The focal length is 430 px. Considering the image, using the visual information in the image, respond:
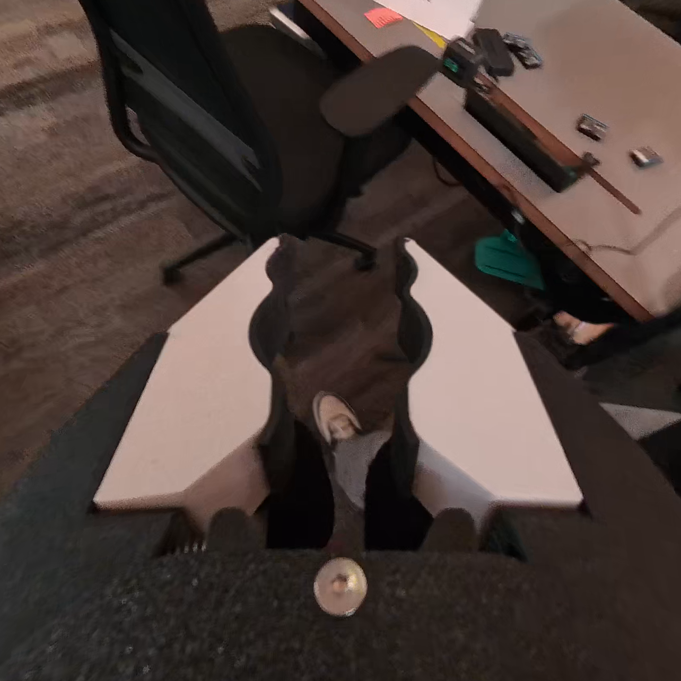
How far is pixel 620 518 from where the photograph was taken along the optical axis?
6.3cm

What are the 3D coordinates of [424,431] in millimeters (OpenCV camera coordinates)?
(14, 15, 75)

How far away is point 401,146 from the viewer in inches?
35.75

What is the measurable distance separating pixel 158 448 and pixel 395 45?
39.57 inches

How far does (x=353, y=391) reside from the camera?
1285 mm

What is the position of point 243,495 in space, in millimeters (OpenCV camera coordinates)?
(-15, 24, 72)

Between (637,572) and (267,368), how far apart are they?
0.213ft

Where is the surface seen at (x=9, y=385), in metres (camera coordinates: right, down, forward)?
(-0.872, 0.109, 1.166)

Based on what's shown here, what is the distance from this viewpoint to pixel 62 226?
1.33 m

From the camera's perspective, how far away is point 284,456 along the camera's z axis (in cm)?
7.7

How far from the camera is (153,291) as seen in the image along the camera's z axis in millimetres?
1300

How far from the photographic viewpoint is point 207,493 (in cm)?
6.7

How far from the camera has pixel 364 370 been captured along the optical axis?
1.31m

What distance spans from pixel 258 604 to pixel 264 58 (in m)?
1.13

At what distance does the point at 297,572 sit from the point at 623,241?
34.27 inches

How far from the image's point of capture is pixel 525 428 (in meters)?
0.07
